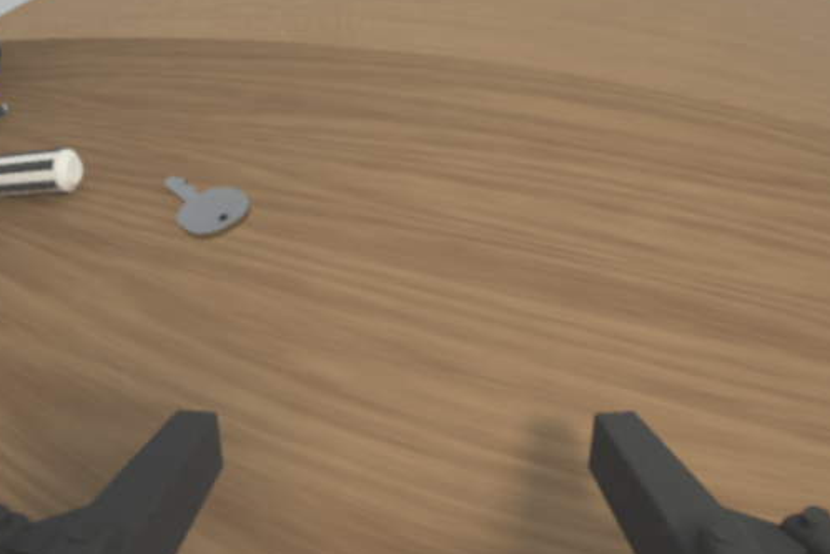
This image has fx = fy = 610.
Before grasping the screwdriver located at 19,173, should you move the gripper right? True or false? False.
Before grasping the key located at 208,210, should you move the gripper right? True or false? False.
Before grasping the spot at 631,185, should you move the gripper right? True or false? True.
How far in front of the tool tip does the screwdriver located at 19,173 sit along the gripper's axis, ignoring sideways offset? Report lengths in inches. 5
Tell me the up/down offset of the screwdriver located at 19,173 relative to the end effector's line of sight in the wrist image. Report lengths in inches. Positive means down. -2
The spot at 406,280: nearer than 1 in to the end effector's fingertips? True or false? False.
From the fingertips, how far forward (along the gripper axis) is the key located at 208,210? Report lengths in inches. 4
